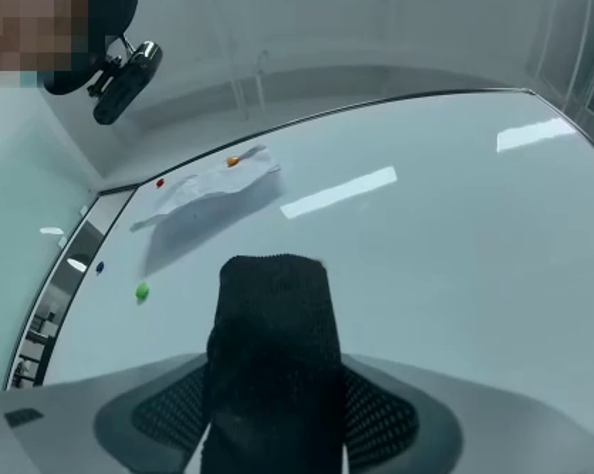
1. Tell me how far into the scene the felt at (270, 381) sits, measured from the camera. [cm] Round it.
8
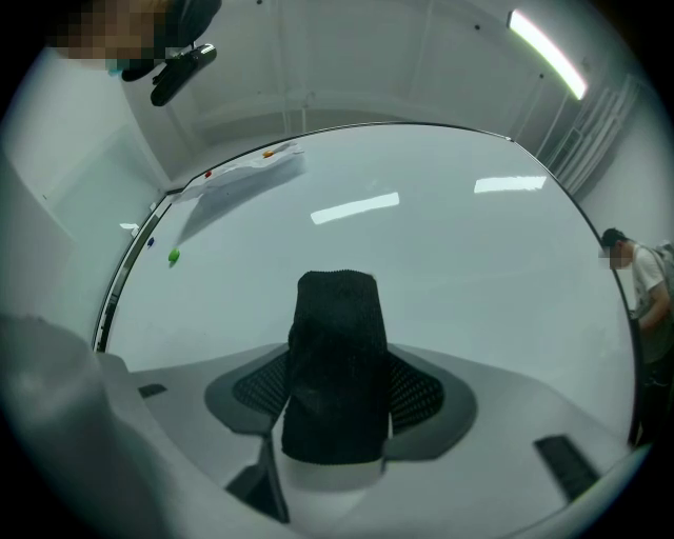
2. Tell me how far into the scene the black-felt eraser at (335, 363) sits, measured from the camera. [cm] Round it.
9
